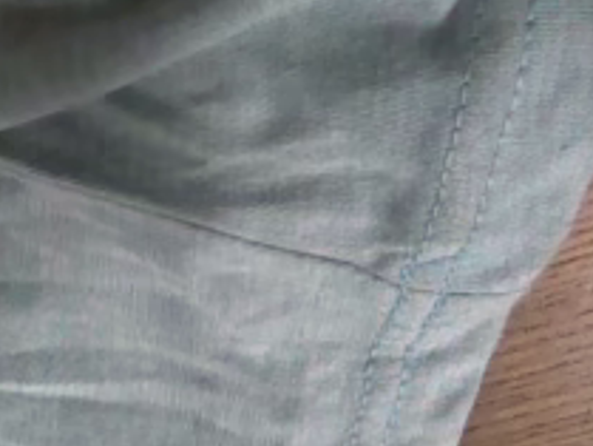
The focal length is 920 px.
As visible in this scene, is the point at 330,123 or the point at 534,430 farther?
the point at 534,430

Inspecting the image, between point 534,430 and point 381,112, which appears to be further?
point 534,430

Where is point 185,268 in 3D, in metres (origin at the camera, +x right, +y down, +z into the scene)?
(-0.019, 0.008, 0.158)

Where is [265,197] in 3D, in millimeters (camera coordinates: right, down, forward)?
(-6, -4, 155)

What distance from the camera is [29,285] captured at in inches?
6.23

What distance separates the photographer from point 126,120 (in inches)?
5.91

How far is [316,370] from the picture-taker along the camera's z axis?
166 mm

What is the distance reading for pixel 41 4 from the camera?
142 mm

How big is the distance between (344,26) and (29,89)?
51 mm

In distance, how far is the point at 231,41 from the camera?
0.15 meters

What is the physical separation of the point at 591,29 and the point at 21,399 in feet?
0.37

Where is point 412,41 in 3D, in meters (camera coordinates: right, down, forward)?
(0.017, -0.028, 0.149)

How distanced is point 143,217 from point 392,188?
0.04 meters

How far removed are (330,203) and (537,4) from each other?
0.138 ft

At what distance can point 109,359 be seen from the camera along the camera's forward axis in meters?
0.16

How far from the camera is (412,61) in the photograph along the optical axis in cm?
15.0

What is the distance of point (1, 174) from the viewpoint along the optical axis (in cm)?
15.2

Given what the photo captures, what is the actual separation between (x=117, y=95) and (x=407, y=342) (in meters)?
0.07

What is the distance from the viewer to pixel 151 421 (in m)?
0.17

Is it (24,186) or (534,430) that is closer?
(24,186)
